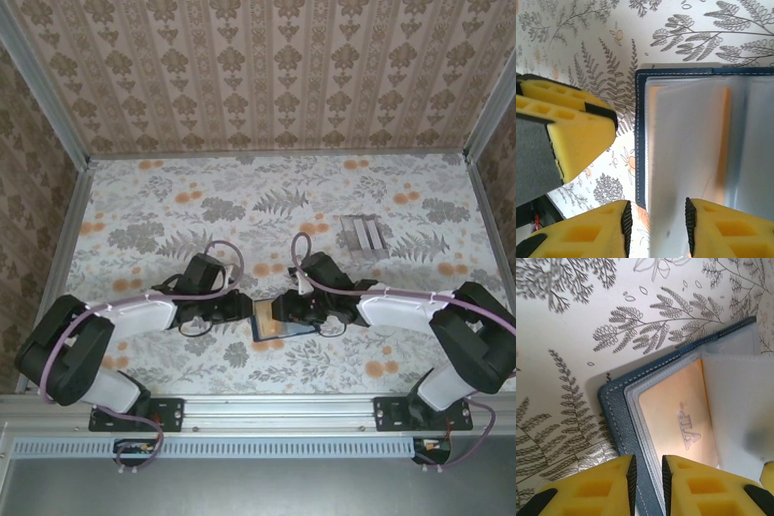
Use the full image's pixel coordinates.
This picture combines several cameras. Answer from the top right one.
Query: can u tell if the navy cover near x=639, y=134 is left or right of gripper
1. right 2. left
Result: 2. left
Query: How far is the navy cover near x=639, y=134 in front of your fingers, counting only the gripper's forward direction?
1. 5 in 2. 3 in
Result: 2. 3 in
